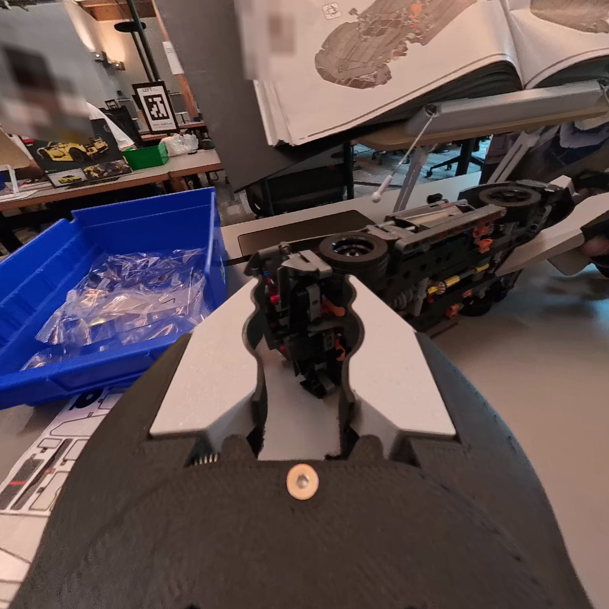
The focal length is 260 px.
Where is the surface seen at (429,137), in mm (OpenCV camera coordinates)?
(127, -170, 259)

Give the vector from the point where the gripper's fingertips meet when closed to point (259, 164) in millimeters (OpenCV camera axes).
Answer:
(-44, -122, 100)

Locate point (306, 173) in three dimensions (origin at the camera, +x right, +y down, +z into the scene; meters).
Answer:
(0.008, -0.631, 1.229)

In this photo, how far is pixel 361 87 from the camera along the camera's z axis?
0.23 m

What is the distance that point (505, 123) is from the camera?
268 millimetres

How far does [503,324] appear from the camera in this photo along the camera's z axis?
262mm

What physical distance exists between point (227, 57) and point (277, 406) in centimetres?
34.6

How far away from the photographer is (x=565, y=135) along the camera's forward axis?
18.65 inches

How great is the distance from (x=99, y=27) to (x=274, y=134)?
716.7cm

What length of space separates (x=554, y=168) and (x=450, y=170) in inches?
121.70

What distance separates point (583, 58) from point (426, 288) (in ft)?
0.86

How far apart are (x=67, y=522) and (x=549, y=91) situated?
1.401 feet

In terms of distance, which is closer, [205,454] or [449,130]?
[205,454]

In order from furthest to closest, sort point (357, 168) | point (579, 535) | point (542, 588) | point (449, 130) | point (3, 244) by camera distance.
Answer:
point (357, 168), point (3, 244), point (449, 130), point (579, 535), point (542, 588)

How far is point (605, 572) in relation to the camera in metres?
0.13

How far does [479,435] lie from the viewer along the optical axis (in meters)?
0.06

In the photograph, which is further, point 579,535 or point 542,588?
point 579,535

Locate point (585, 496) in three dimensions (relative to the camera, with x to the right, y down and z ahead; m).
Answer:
(0.168, 0.115, 0.153)

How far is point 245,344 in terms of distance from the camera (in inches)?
3.44

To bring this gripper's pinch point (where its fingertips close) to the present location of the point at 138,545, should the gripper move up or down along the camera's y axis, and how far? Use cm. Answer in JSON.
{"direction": "down", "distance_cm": 5.5}

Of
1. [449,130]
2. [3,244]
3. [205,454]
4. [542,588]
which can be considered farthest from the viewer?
[3,244]

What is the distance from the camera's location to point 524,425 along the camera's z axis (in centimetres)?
18.6

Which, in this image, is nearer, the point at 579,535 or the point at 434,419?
the point at 434,419

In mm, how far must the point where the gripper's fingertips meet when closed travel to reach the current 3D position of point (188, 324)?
164

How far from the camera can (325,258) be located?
155mm

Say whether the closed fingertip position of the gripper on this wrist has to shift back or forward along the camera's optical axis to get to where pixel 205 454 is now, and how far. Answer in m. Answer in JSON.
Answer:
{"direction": "back", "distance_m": 0.088}

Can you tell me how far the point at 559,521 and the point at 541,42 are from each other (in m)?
0.40
